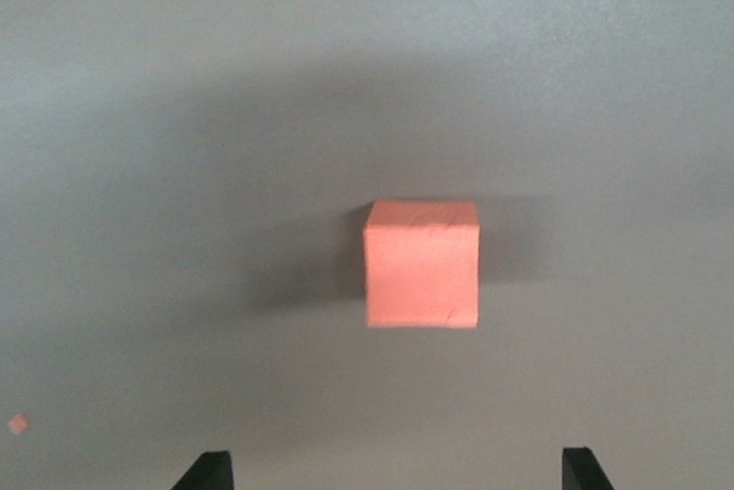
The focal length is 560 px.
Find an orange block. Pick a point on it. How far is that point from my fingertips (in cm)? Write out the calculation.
Where the fingertips would meet: at (398, 458), depth ≈ 16.4 cm
Orange block: at (421, 266), depth ≈ 30.9 cm
Forward = object depth - fingertip depth = 30.9 - 16.4 = 14.5 cm
Right of the fingertips ≈ 0.3 cm
Down from the fingertips ≈ -5.3 cm
Straight-line distance = √(forward² + right² + down²) = √(14.5² + 0.3² + (-5.3)²) = 15.4 cm
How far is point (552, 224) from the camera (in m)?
0.364
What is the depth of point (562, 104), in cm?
33.7
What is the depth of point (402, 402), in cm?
41.2
